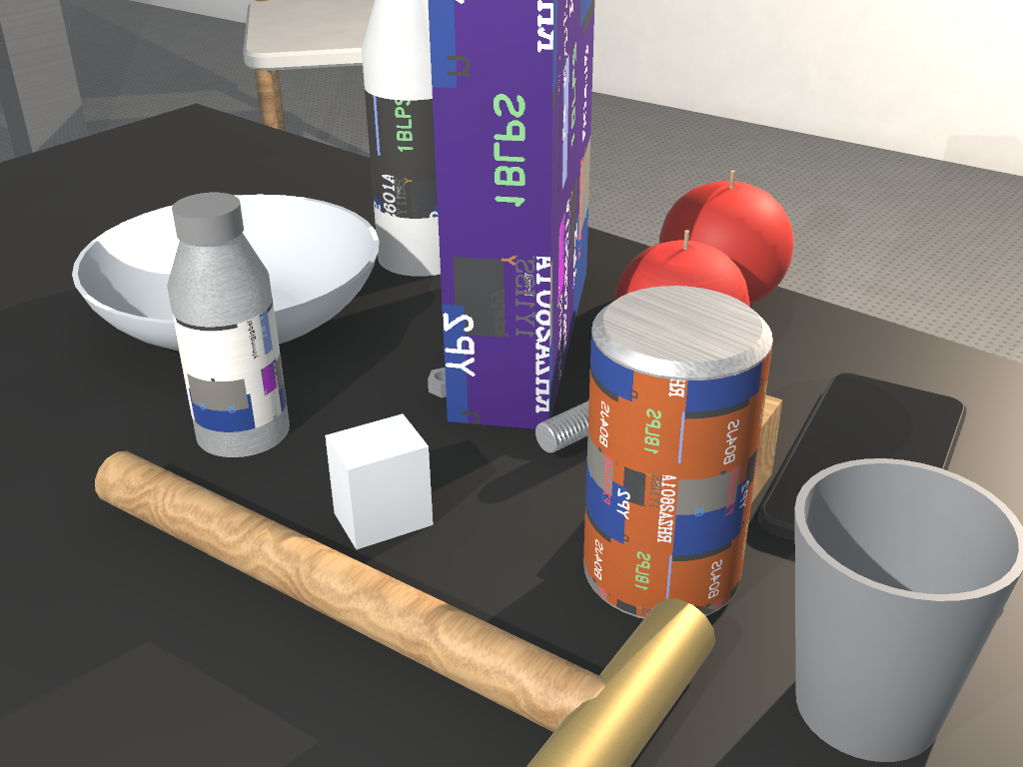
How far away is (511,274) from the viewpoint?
520mm

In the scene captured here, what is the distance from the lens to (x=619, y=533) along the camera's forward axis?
1.405ft

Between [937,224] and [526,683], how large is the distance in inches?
87.94

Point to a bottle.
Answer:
(226, 330)

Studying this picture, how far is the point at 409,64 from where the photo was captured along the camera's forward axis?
642mm

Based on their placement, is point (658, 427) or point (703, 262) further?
point (703, 262)

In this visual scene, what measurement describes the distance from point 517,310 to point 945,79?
7.941 ft

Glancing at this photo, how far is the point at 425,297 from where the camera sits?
27.15 inches

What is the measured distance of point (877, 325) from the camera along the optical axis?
0.655m

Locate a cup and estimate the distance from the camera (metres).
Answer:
[883, 636], 0.349 metres

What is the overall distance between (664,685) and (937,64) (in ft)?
8.405

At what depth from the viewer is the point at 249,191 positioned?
83.9 centimetres

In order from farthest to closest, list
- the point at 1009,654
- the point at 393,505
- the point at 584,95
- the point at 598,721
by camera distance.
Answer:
the point at 584,95 > the point at 393,505 > the point at 1009,654 > the point at 598,721

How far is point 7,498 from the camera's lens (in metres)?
0.520

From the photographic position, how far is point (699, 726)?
0.402m

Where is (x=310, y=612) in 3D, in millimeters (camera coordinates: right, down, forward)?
(-82, 94, 454)

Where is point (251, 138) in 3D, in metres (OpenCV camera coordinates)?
(-0.220, -0.207, 0.939)

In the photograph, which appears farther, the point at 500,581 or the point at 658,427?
the point at 500,581

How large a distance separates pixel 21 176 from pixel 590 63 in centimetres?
49.0
